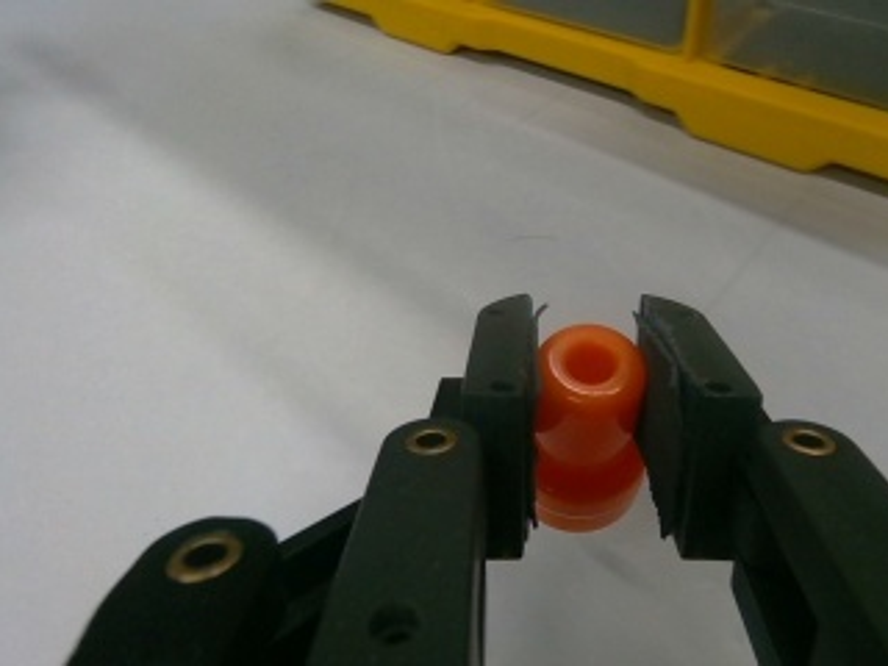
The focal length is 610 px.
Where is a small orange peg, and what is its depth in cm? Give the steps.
Pixel: (589, 473)
Opposite edges: (587, 529), (593, 326)
Size in pixels = √((593 − 587)² + (529 − 326)²) = 203 px
Physical size ≈ 3.3 cm
Distance from the camera = focal length × physical size / size in pixels = 610 × 3.3 / 203 = 9.9 cm
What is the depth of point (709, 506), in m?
0.078
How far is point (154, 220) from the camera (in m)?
0.230
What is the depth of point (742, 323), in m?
0.183
